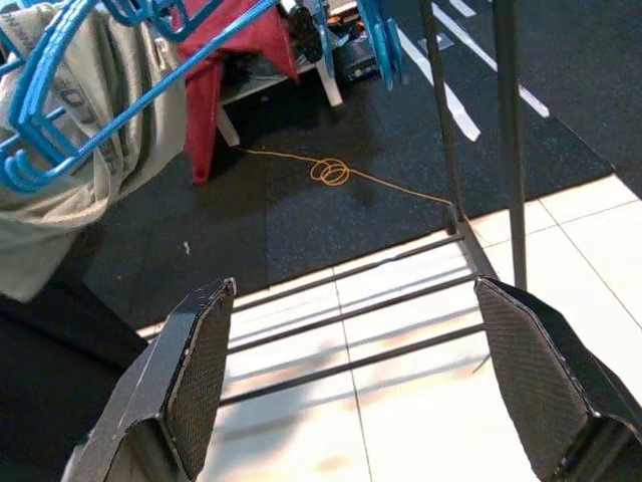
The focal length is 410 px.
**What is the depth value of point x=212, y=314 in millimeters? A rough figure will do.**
Somewhere near 95 millimetres.

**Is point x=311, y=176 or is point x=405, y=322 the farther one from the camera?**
My answer is point x=311, y=176.

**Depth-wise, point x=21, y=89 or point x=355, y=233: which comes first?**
It looks like point x=21, y=89 is nearer.

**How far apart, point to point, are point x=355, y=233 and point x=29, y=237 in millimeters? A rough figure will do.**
It's about 826 millimetres.

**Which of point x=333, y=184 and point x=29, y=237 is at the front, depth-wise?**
Point x=29, y=237.

